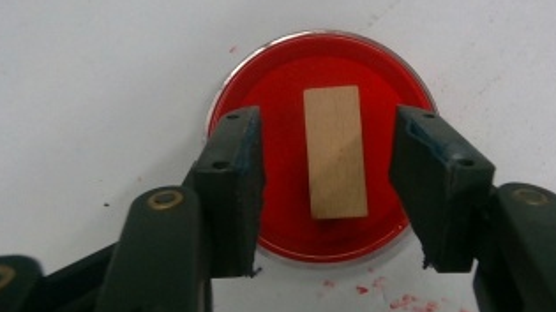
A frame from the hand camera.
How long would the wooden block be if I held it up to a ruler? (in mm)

35 mm.

